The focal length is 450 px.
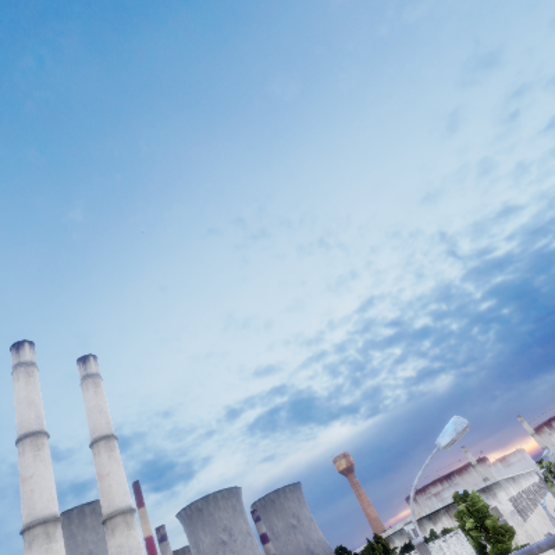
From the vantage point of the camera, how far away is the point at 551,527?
225 feet

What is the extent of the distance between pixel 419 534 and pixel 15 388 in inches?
1327

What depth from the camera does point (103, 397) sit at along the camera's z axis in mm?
40046

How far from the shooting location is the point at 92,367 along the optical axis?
41.3m

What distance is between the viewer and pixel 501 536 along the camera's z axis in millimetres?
38773

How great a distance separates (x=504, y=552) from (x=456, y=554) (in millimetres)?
9025

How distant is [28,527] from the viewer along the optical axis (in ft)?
91.9

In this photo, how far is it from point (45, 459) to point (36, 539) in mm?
5144

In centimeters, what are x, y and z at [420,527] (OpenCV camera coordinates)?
(1617, 2996, 5625)

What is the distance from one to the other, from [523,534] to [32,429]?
167 ft

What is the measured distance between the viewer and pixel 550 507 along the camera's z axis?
283 ft

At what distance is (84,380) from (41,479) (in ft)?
37.6

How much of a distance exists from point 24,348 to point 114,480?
13.4 metres

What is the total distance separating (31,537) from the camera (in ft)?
91.0

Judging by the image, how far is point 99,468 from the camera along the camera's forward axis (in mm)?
35974

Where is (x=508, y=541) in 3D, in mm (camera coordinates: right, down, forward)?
(17330, 20703, 37799)

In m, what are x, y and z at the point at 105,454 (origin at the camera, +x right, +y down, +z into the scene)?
(-14.89, 15.25, 36.54)

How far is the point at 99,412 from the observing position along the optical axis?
38.7 meters
